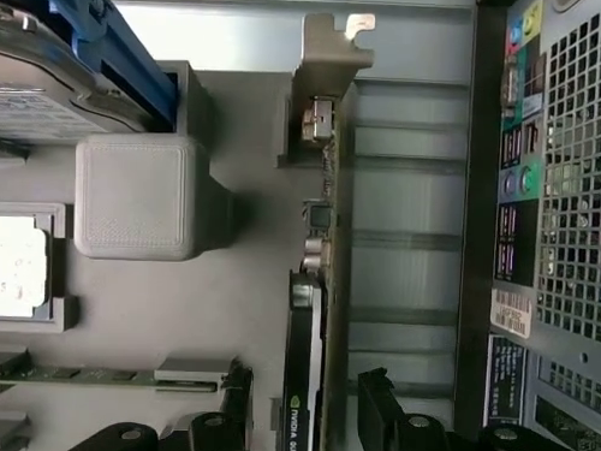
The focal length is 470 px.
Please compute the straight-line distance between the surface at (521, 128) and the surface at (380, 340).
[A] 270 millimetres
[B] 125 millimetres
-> B
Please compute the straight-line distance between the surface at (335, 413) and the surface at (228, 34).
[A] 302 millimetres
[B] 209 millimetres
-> B
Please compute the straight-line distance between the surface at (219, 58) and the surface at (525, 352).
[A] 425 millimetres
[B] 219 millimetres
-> B
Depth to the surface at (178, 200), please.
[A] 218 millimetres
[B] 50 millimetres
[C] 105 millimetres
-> C
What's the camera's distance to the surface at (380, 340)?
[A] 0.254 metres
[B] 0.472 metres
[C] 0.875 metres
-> A
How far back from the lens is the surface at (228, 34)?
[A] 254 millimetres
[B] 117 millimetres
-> A
